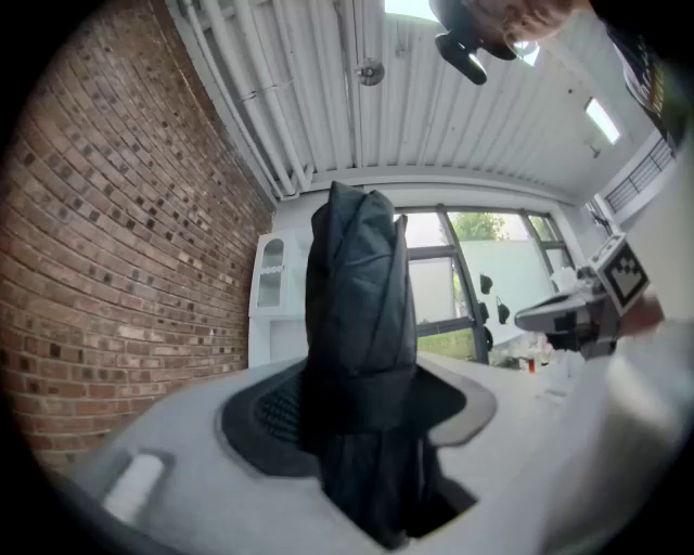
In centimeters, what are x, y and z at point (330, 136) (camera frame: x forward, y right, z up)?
(129.7, -23.3, 135.4)

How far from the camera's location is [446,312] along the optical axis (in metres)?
1.56

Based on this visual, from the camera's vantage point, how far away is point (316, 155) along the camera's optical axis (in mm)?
1459

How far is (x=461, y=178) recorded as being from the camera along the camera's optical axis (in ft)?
5.04

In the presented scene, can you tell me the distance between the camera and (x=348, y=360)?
0.08 metres

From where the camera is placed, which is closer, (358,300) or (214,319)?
(358,300)

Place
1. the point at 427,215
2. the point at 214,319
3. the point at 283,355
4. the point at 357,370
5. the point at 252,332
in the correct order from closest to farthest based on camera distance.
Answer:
the point at 357,370 → the point at 214,319 → the point at 252,332 → the point at 283,355 → the point at 427,215

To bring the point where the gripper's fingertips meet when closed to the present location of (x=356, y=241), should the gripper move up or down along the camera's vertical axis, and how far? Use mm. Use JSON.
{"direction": "up", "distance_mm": 73}

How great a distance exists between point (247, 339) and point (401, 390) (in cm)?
134.1

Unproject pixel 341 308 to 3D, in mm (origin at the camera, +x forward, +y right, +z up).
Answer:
(85, -7, -18)

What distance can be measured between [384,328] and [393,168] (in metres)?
2.00

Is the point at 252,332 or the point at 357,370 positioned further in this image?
the point at 252,332

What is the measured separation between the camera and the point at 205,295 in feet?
2.42

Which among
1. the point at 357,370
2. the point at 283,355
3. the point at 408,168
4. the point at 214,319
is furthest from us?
the point at 408,168

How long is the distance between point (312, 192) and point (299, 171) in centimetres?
49.5

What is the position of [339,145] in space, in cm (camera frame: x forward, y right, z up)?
(139.8, -14.4, 131.1)

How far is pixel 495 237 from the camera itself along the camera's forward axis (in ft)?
5.58

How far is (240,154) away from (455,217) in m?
2.40

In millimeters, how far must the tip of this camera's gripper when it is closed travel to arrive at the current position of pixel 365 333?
35

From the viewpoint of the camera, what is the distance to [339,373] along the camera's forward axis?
3.08 inches

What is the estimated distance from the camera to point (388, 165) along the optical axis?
5.375 feet

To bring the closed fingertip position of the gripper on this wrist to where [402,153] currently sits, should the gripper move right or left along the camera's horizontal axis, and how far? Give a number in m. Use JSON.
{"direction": "right", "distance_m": 0.519}

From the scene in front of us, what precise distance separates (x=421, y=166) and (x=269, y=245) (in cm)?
181.2

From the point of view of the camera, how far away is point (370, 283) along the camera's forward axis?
90 millimetres

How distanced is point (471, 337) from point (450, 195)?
1622 mm

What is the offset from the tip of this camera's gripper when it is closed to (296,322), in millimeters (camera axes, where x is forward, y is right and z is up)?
(1093, -456, -319)

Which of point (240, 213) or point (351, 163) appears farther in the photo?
point (351, 163)
